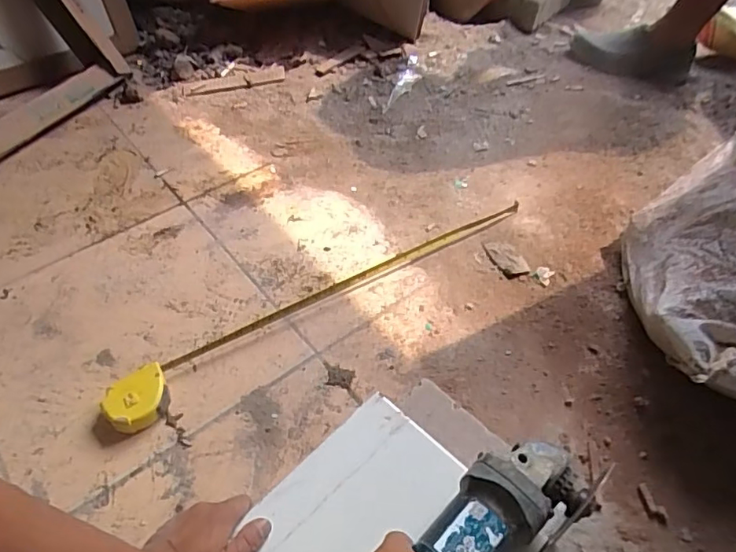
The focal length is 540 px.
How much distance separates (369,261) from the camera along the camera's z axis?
86.8 cm

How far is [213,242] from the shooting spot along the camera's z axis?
87.7 centimetres

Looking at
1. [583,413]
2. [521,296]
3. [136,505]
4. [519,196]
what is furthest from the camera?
[519,196]

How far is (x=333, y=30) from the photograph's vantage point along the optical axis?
1263mm

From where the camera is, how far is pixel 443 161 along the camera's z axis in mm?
1038

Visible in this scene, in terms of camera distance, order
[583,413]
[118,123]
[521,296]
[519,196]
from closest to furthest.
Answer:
[583,413], [521,296], [519,196], [118,123]

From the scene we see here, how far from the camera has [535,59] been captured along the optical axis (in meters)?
1.290

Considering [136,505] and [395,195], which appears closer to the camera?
[136,505]

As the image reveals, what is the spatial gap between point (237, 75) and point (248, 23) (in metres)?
0.202

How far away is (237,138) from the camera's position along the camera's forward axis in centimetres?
106.1

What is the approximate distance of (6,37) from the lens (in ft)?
3.495

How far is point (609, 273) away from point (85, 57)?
109.6cm

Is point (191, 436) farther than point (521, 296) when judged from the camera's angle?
No

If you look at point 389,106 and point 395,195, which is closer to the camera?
point 395,195

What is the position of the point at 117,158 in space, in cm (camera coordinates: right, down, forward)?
(-48.4, -22.7, 100.9)

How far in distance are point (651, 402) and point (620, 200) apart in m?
0.368

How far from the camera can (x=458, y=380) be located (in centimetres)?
73.3

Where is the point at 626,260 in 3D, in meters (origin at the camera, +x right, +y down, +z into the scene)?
(0.377, -0.023, 0.834)

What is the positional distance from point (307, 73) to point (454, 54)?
34.2 centimetres

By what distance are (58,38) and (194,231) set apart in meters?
0.586

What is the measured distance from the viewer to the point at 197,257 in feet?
2.797

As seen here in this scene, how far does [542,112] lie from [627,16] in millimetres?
655

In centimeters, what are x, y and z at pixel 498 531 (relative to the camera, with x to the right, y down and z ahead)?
(10.7, 21.2, 46.2)
